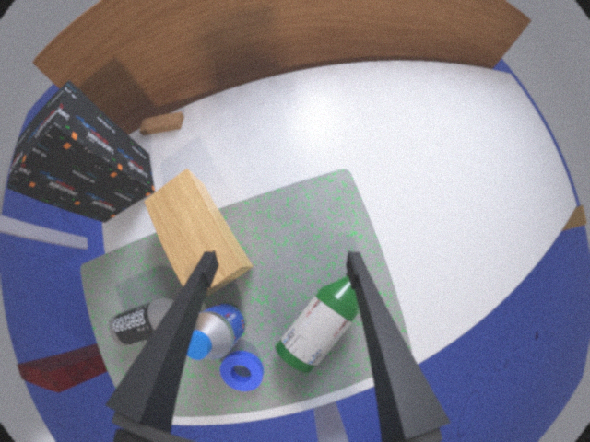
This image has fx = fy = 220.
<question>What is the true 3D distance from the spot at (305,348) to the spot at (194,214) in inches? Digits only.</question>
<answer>8.7</answer>
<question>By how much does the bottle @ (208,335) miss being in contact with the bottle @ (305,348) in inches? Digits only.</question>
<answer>1.9</answer>
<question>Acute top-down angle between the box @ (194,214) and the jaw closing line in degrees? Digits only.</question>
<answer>56</answer>
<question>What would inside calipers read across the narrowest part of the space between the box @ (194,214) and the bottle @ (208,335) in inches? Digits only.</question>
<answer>0.7</answer>
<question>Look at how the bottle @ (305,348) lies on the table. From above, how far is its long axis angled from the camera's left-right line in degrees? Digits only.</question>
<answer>53</answer>
